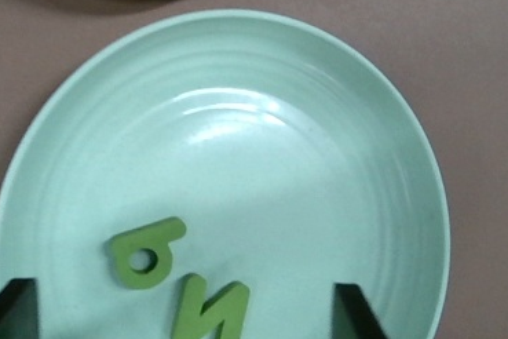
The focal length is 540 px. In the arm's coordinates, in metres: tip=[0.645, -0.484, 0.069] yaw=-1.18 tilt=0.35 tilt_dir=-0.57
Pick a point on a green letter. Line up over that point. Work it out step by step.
Green letter: at (197, 316)
Where the gripper would land: (152, 274)
Error right in the picture ≈ 0.019 m
Error up in the picture ≈ -0.019 m
Picture right, in the arm's axes = (cos(yaw), sin(yaw)) = (cos(-1.18), sin(-1.18)) = (0.381, -0.925)
Picture up, in the arm's axes = (-sin(yaw), cos(yaw)) = (0.925, 0.381)
Move = error right · picture right + error up · picture up = 0.019 · (0.381, -0.925) + (-0.019) · (0.925, 0.381) = (-0.010, -0.025) m
Target = tip + move = (0.645, -0.484) + (-0.010, -0.025) = (0.635, -0.509) m
Length of the move = √((-0.010)² + (-0.025)²) = 0.027 m
Lined up before moving (within 0.02 m)? 0.027 ≥ 0.02, so no
